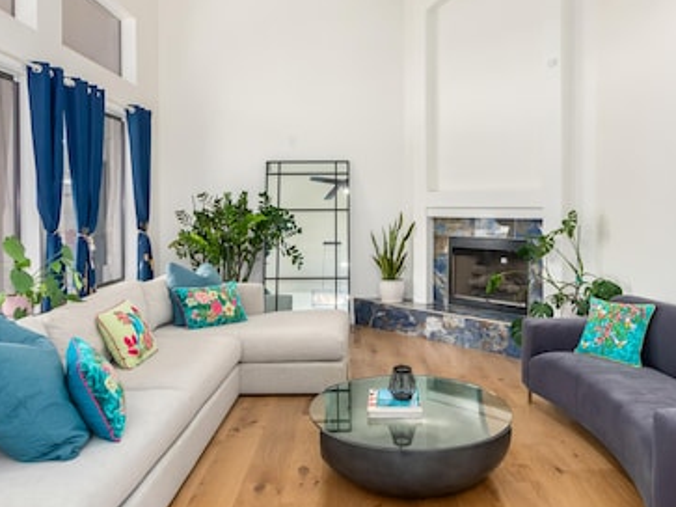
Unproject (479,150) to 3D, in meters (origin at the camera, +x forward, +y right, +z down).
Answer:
(6.02, 1.47, -1.07)

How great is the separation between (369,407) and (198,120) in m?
4.84

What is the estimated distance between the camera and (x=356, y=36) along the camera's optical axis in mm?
6802

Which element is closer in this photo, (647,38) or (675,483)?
(675,483)

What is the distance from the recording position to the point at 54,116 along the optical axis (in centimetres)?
419

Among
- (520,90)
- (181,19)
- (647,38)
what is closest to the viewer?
(647,38)

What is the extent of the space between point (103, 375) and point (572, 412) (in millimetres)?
2502

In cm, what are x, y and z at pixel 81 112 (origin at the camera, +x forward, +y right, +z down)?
(454, -194, -108)

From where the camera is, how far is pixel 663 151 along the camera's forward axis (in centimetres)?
378

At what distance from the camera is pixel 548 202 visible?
5205mm

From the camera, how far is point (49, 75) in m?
4.06

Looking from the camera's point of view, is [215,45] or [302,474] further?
[215,45]

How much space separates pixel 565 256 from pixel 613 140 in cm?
112

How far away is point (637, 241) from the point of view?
13.7 ft

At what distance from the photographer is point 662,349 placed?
3.47 meters

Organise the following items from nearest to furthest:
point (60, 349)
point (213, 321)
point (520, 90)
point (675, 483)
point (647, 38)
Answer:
point (675, 483), point (60, 349), point (647, 38), point (213, 321), point (520, 90)

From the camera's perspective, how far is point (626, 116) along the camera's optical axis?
168 inches

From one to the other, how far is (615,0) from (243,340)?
149 inches

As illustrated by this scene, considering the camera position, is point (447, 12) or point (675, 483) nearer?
point (675, 483)

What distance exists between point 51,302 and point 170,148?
132 inches

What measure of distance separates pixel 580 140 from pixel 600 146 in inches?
12.5

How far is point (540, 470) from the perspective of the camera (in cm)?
311

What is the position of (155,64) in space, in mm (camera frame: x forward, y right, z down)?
(6770, -2079, -2173)
